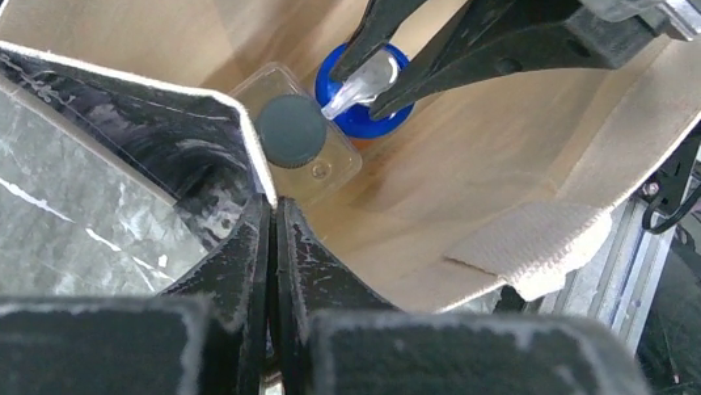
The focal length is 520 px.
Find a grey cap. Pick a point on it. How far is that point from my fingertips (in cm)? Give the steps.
Where the fingertips would meet: pixel (284, 208), depth: about 14.9 cm
Grey cap: pixel (291, 126), depth: about 24.7 cm
Ahead = object depth - fingertip depth = 24.7 - 14.9 = 9.8 cm
Right of the fingertips: about 0.4 cm
Down from the fingertips: about -2.7 cm
Straight-line distance = sqrt(ahead^2 + right^2 + down^2) = sqrt(9.8^2 + 0.4^2 + (-2.7)^2) = 10.2 cm
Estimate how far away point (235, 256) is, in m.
0.10
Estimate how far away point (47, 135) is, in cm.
40.7
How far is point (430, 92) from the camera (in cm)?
20.5
